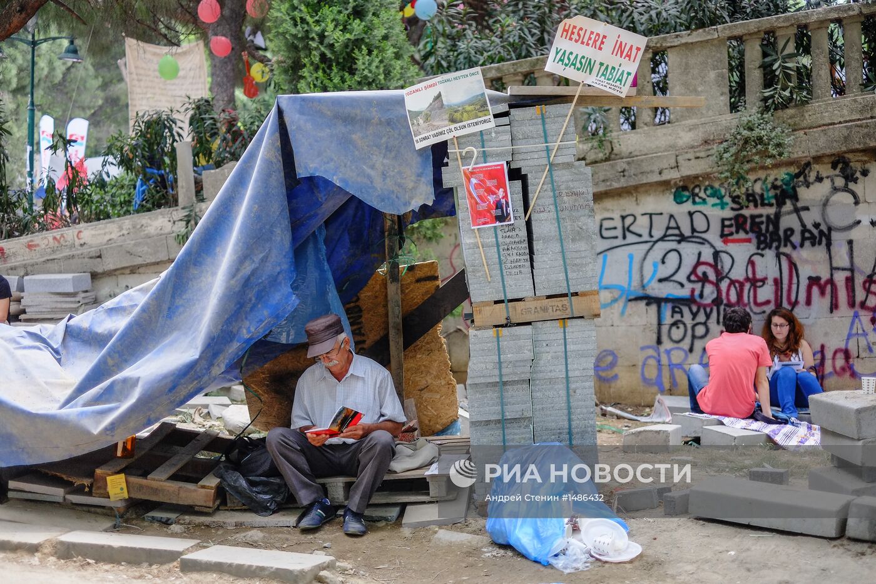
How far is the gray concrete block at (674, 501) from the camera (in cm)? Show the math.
Edges: (676, 490), (676, 516)
True size ≈ 15.4 cm
Size in pixels = 516 - 490 = 26 px
Focal length ≈ 820 px
Depth = focal length * true size / size in pixels = 820 * 15.4 / 26 = 485.7 cm
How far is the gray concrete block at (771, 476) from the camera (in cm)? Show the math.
Edges: (748, 473), (788, 478)
True size ≈ 25.2 cm
Size in pixels = sqrt((788 - 748)^2 + (478 - 473)^2) = 40 px
Depth = focal length * true size / size in pixels = 820 * 25.2 / 40 = 516.6 cm
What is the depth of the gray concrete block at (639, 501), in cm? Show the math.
Edges: (613, 503), (658, 497)
True size ≈ 28.1 cm
Size in pixels = sqrt((658 - 613)^2 + (503 - 497)^2) = 45 px
Depth = focal length * true size / size in pixels = 820 * 28.1 / 45 = 512.0 cm
